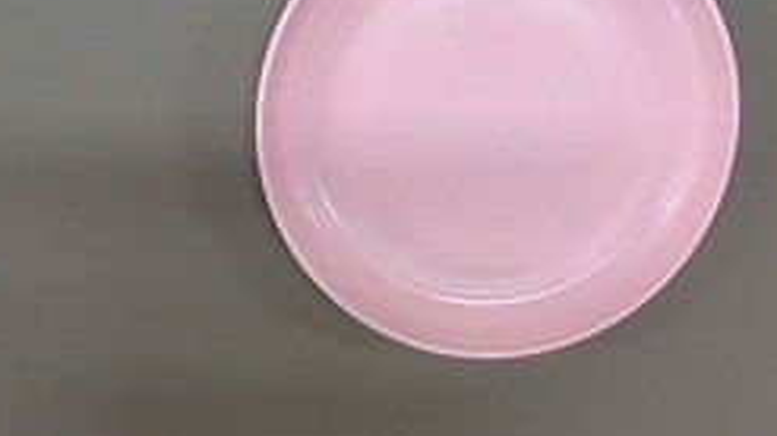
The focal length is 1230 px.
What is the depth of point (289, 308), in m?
0.550
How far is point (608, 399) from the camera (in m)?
0.575
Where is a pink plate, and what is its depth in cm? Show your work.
Position in the image: (500, 71)
Edges: (260, 116), (737, 116)
Size in the image = 737 - 260 = 477 px
Actual size ≈ 19.7 cm
Distance from the camera = focal length * actual size / size in the image = 1230 * 19.7 / 477 = 50.8 cm
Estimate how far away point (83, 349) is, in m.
0.552
